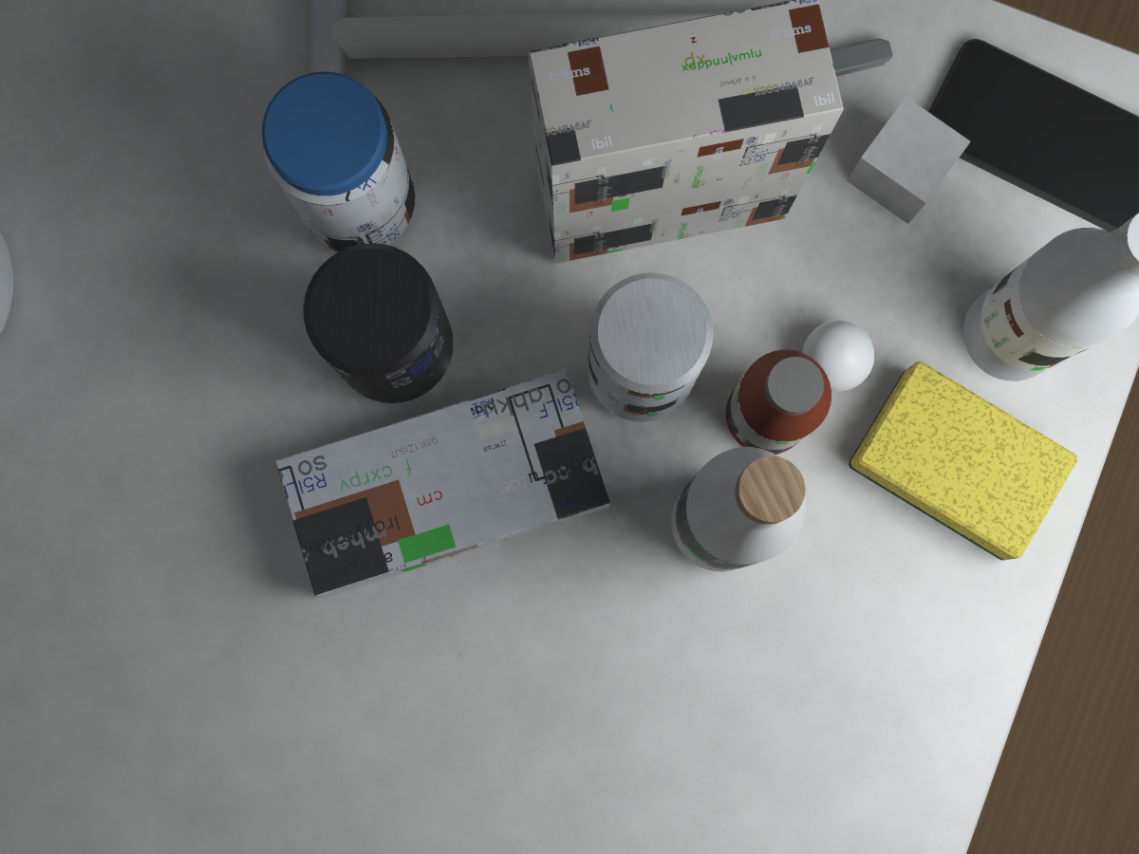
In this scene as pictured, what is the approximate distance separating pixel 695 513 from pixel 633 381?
0.08m

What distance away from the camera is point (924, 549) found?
0.90 m

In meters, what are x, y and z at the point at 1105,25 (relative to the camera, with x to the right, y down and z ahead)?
(0.676, -0.507, 1.867)

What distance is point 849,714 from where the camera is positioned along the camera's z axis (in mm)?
884

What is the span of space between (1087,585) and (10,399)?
51.75 inches

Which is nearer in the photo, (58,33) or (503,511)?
(503,511)

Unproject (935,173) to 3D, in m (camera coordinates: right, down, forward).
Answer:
(0.217, -0.151, 0.878)

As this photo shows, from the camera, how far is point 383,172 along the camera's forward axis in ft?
2.64

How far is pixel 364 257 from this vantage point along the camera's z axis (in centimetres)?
80.7

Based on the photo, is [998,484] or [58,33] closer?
[998,484]

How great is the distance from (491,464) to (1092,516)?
1.15 meters

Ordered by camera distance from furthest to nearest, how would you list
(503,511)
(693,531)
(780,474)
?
(503,511), (693,531), (780,474)

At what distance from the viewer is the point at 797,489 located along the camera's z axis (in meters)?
0.67

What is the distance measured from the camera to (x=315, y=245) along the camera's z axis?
3.021ft

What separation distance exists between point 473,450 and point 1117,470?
1.18m

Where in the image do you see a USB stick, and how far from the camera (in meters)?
(861, 56), 0.927 meters

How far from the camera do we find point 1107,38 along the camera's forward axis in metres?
1.86

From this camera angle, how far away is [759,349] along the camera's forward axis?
912mm

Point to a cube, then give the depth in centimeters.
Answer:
(907, 160), 87.9 centimeters
